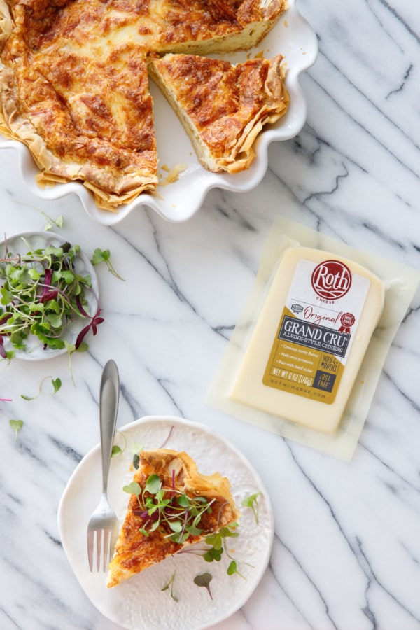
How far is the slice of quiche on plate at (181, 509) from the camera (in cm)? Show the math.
Edges: (142, 451), (141, 572)
Physical size ≈ 8.9 cm
Size in the image = √((142 − 141)² + (572 − 451)²) = 121 px
Focal length ≈ 1150 px
Distance = focal length × physical size / size in the image = 1150 × 8.9 / 121 = 84.6 cm
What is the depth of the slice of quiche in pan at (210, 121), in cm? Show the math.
Edges: (149, 72), (284, 72)
Physical size ≈ 9.9 cm
Size in the image = 284 − 149 = 135 px
Distance = focal length × physical size / size in the image = 1150 × 9.9 / 135 = 84.3 cm
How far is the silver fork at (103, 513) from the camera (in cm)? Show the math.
Edges: (104, 365), (102, 572)
Physical size ≈ 15.5 cm
Size in the image = √((104 − 102)² + (572 − 365)²) = 207 px
Distance = focal length × physical size / size in the image = 1150 × 15.5 / 207 = 86.1 cm
